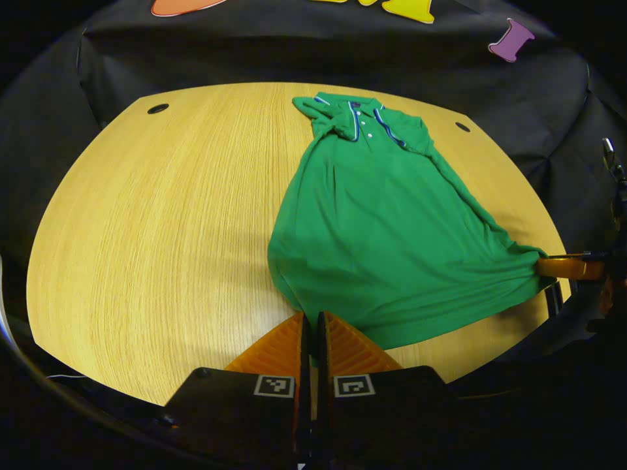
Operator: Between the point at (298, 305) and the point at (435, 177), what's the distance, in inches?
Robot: Somewhere around 9 in.
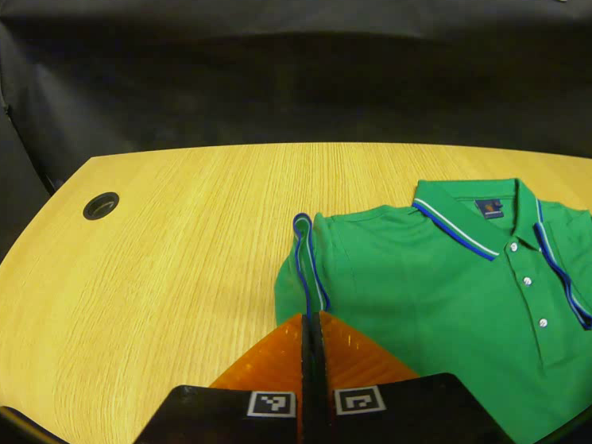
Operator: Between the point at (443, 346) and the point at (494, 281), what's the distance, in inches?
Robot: Somewhere around 3 in.
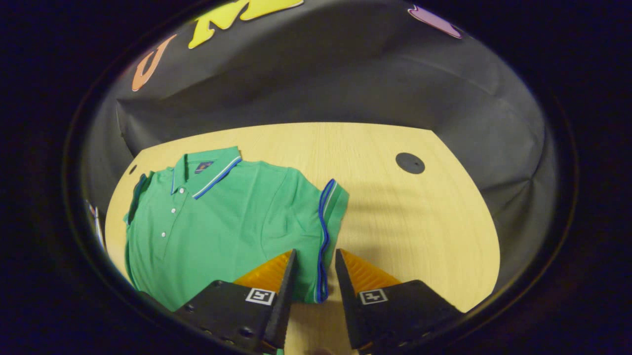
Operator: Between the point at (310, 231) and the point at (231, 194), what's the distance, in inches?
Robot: Somewhere around 5 in.
